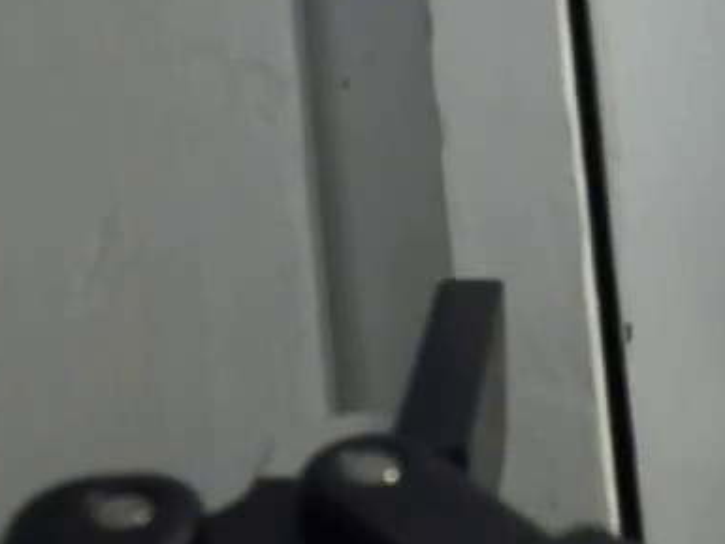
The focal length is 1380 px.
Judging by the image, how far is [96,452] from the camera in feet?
0.69

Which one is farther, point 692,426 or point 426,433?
point 692,426

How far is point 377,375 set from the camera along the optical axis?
212 millimetres

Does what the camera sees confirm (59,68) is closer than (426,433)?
No

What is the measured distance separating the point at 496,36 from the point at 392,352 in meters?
0.05

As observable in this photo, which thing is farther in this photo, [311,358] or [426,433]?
[311,358]

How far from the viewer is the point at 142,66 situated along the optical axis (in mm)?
207

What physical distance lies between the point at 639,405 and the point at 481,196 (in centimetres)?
4.6

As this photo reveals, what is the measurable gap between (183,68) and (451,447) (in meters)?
0.10

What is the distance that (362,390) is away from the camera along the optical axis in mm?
212

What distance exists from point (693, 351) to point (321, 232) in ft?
0.20

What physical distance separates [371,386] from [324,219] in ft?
0.09

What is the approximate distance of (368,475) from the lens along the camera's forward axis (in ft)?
0.38

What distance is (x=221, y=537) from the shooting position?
4.62 inches

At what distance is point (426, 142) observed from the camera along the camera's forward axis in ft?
0.69

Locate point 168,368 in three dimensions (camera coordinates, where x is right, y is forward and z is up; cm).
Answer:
(-2.7, 20.8, -1.3)

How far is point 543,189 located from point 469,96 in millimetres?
17

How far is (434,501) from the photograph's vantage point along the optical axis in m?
0.11

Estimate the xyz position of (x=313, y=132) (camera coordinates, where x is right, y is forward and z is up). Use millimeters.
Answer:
(-7, 208, 21)

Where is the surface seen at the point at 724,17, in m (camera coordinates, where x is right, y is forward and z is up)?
(0.056, 0.210, 0.040)

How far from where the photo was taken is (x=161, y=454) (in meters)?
0.21
